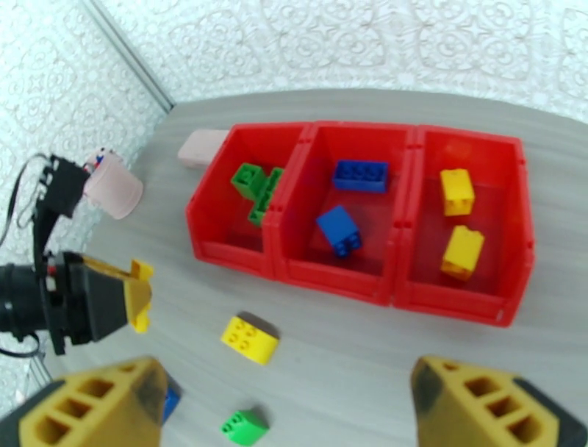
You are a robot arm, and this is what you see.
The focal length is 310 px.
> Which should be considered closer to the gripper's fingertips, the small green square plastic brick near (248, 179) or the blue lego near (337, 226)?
the blue lego
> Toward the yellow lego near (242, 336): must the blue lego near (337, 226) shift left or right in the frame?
left
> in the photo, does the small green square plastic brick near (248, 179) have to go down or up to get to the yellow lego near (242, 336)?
down
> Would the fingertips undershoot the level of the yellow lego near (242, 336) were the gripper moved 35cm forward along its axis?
no
